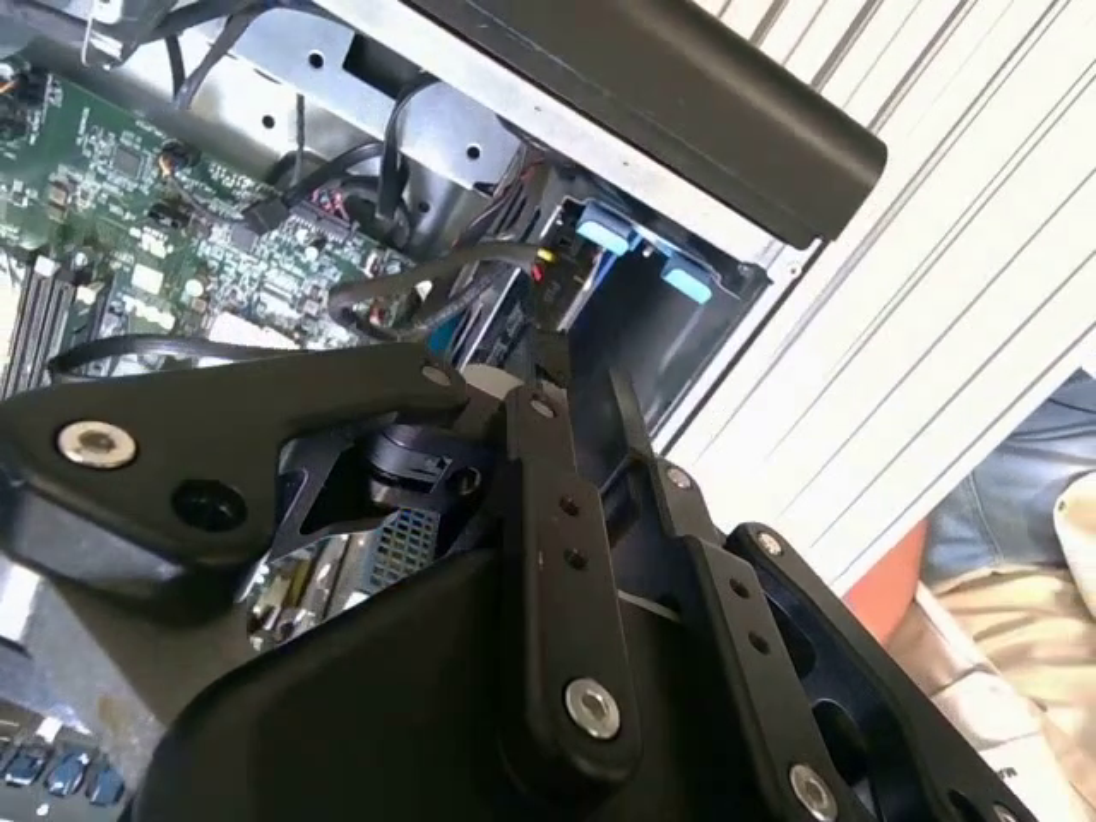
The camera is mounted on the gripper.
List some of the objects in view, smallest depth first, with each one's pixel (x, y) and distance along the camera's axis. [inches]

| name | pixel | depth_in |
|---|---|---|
| black cable | [216, 53] | 7.2 |
| black cable | [345, 297] | 7.3 |
| black cable | [65, 367] | 8.2 |
| black cable | [177, 65] | 8.3 |
| black cable | [394, 175] | 9.9 |
| black cable | [478, 228] | 10.3 |
| black cable | [329, 172] | 12.4 |
| black cable | [362, 187] | 12.6 |
| green circuit board | [84, 184] | 12.6 |
| black cable | [208, 213] | 12.9 |
| black cable | [278, 175] | 13.2 |

